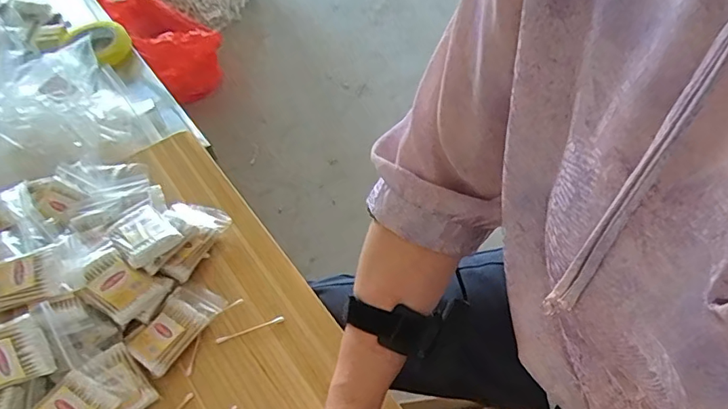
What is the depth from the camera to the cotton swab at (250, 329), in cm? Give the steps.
Edges: (215, 343), (284, 318)
Real span across the line of sight ≈ 7.9 cm
Apparent span = √((284 - 215)² + (343 - 318)²) = 73 px
Focal length ≈ 500 px
Distance = focal length · real span / apparent span = 500 · 7.9 / 73 = 54.1 cm
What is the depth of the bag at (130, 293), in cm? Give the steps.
Edges: (88, 256), (158, 307)
Real span across the line of sight ≈ 9.1 cm
Apparent span = √((158 - 88)² + (307 - 256)²) = 87 px
Distance = focal length · real span / apparent span = 500 · 9.1 / 87 = 52.3 cm
